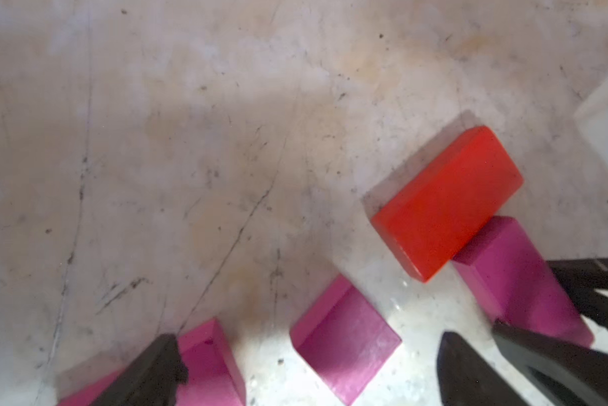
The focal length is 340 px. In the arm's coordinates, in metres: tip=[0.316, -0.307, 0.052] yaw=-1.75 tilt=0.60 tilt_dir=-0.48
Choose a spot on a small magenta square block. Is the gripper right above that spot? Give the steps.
Small magenta square block: at (345, 352)
Spot straight below the gripper: (284, 306)
Error right in the image ≈ 0.020 m
Error up in the image ≈ -0.012 m
Image right, in the arm's axes = (cos(yaw), sin(yaw)) = (cos(-1.75), sin(-1.75)) = (-0.178, -0.984)
Image up, in the arm's axes = (-sin(yaw), cos(yaw)) = (0.984, -0.178)
Move = error right × image right + error up × image up = 0.020 × (-0.178, -0.984) + (-0.012) × (0.984, -0.178) = (-0.015, -0.018) m
Goal = tip + move = (0.316, -0.307) + (-0.015, -0.018) = (0.301, -0.325) m
Length of the move = √((-0.015)² + (-0.018)²) = 0.023 m
Lined up (within 0.02 m)? 0.023 ≥ 0.02, so no
